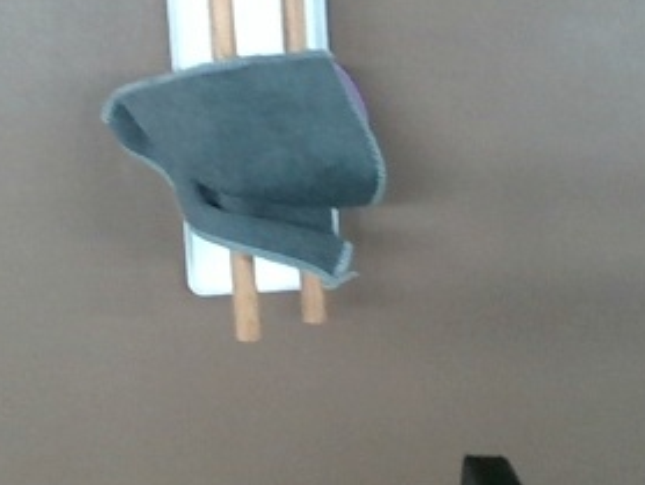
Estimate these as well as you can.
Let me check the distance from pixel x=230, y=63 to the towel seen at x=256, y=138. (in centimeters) approx. 4.4 cm
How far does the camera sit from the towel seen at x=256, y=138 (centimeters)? approx. 49.3 cm
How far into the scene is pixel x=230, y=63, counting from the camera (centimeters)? approx. 47.5 cm
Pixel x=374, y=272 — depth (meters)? approx. 0.643 m
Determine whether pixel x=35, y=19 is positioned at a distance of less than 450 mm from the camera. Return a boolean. false
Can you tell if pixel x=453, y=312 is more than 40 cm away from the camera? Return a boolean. true
